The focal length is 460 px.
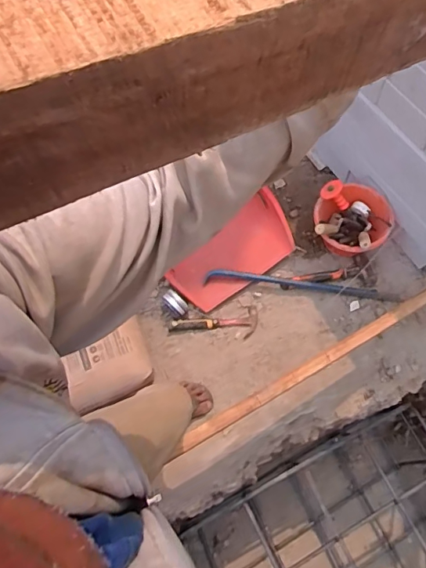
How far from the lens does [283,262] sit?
5.234 ft

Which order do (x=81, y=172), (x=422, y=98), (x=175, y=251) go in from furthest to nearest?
(x=422, y=98)
(x=175, y=251)
(x=81, y=172)

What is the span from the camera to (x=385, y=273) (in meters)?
1.566

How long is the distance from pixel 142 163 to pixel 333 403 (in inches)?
55.32

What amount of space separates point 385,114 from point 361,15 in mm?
1302

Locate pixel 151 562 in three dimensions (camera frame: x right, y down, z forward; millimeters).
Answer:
(-28, 130, 235)

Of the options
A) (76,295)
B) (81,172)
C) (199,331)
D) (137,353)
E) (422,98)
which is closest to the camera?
(81,172)

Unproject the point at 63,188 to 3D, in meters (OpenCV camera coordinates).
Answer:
(-0.048, -0.031, 0.153)

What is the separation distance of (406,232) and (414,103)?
438mm

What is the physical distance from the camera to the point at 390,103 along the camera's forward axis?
1.242 m

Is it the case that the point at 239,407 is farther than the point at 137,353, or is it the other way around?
the point at 137,353

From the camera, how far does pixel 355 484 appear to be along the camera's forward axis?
2.112 metres

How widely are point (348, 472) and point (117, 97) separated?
227.7 centimetres

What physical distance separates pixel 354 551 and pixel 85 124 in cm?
233.7

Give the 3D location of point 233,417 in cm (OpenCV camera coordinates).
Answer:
(5.3, 31.9, 115.1)

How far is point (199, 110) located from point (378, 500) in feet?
7.558

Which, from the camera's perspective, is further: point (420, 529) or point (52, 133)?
point (420, 529)

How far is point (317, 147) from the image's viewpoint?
1.736 meters

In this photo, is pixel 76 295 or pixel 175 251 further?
pixel 175 251

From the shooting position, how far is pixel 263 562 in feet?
6.683

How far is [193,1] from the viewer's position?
0.122 m

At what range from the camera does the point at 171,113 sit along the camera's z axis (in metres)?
0.143

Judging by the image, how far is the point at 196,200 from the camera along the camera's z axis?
1.211 ft
